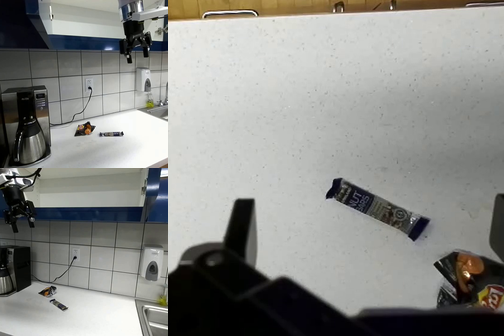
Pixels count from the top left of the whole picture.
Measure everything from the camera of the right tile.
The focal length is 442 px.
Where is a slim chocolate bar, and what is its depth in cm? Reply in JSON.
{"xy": [378, 209], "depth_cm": 72.0}
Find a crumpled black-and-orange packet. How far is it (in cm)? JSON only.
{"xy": [483, 280], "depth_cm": 72.3}
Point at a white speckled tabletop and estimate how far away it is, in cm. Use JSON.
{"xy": [191, 132], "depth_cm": 75.5}
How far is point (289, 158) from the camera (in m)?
0.72
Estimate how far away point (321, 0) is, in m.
1.62
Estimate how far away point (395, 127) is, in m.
0.66
